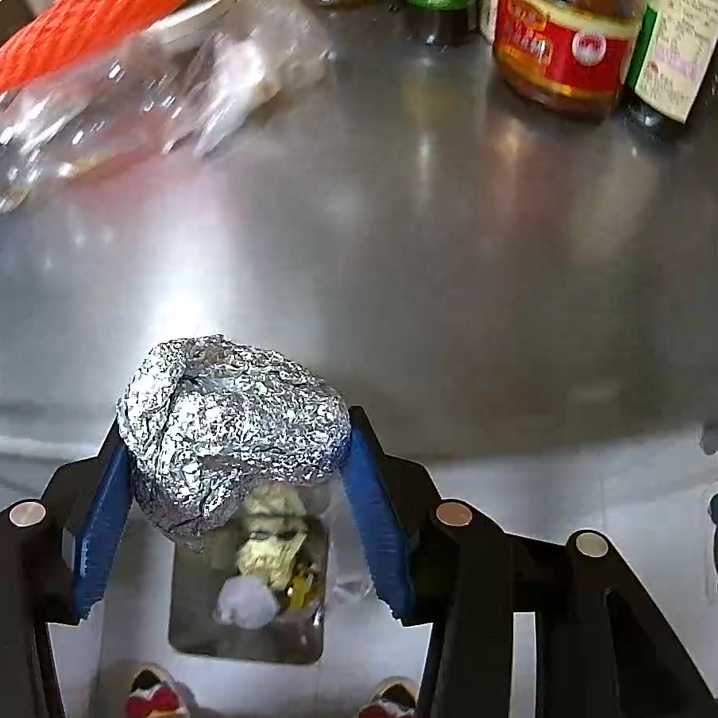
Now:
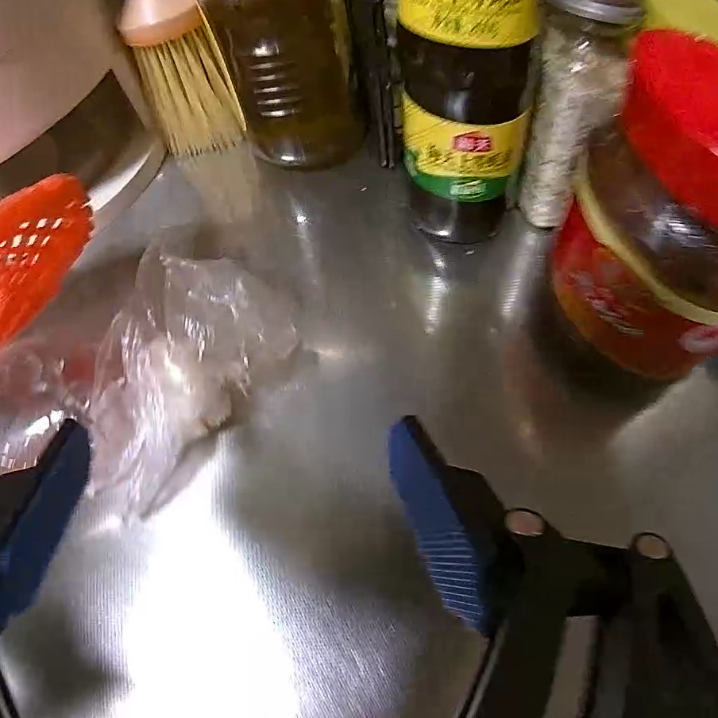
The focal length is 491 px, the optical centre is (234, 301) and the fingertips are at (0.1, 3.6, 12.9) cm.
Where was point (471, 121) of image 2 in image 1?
out of view
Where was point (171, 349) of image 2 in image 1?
[252, 40]
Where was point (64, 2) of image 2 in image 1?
out of view
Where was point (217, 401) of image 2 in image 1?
[275, 75]
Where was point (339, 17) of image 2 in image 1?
out of view
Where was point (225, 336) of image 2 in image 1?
[287, 35]
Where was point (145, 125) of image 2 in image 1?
out of view
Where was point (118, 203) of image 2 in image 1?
[199, 20]
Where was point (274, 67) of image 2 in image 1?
out of view
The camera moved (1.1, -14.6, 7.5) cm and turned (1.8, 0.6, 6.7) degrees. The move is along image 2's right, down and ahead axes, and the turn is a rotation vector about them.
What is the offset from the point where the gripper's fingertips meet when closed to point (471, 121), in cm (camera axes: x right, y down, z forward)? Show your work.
In image 1: out of view, so can't triangulate
Depth by eye ≈ 14.4 cm
Right of the camera ≈ 8.0 cm
Down from the camera ≈ -6.1 cm
Offset = (right, down, depth) − fingertips = (8.0, -6.1, 14.4) − (0.1, 3.6, 12.9) = (7.9, -9.7, 1.5) cm
Between the fingers? no
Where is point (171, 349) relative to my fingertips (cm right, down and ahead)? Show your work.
In image 1: (252, 40)
Lens distortion: too large to triangulate
Depth by eye ≈ 16.1 cm
Right of the camera = (x − centre x) × depth ÷ focal length = (171 − 234) × 16.1 ÷ 491 = -2.1 cm
Down from the camera = (y − centre y) × depth ÷ focal length = (349 − 301) × 16.1 ÷ 491 = 1.6 cm
Offset = (right, down, depth) − fingertips = (-2.1, 1.6, 16.1) − (0.1, 3.6, 12.9) = (-2.2, -2.0, 3.2) cm
Between the fingers? no
